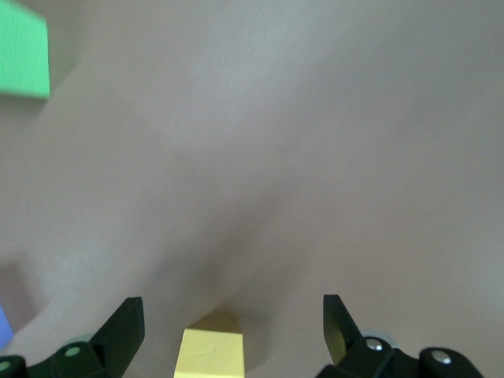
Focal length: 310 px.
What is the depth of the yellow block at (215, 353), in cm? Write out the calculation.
True span ≈ 6.3 cm
Edges: (179, 353), (243, 353)
Span in the image = 243 - 179 = 64 px
Depth = focal length · true span / span in the image = 310 · 6.3 / 64 = 30.5 cm
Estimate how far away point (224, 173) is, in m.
0.294
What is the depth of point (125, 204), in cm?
29.4
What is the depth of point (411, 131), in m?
0.297
